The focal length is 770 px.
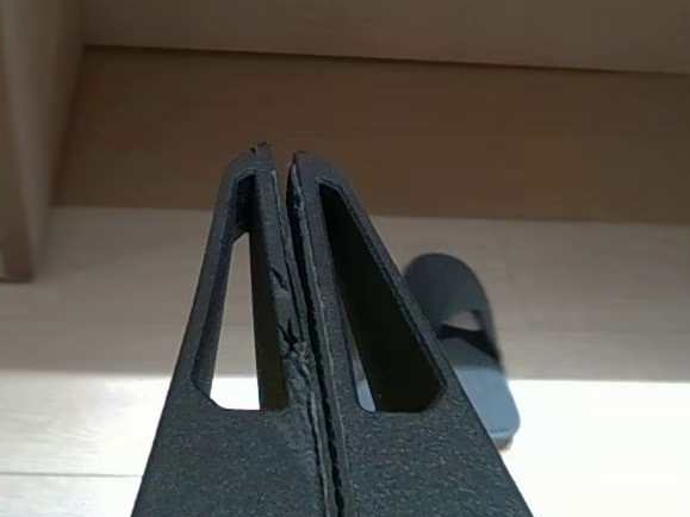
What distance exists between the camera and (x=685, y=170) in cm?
126.4

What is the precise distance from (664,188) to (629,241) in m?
0.15

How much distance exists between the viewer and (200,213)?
3.351 feet

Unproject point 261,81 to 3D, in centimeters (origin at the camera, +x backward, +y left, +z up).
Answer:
(-125.0, 13.9, 29.3)

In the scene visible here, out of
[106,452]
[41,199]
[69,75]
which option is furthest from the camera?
[69,75]

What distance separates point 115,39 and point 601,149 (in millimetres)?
810

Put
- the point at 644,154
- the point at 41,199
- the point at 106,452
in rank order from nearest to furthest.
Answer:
1. the point at 106,452
2. the point at 41,199
3. the point at 644,154

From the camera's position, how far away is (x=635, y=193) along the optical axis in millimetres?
1209

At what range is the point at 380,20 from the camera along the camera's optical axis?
129.2cm

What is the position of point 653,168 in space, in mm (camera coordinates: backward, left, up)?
(-1257, -466, 142)

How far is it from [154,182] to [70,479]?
445 mm

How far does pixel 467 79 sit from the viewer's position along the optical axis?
1.35 meters

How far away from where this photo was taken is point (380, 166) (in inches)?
45.54

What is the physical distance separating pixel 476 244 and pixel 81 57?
686 mm

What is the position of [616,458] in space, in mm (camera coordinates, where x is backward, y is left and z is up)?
(-895, -285, -212)

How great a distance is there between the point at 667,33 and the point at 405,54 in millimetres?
448

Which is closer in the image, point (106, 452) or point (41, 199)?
point (106, 452)

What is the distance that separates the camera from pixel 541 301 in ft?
3.37

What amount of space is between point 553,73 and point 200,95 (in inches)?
24.69

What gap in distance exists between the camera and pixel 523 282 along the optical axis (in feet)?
3.43

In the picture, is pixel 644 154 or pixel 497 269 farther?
pixel 644 154

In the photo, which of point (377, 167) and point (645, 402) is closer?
point (645, 402)

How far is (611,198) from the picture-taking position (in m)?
1.19
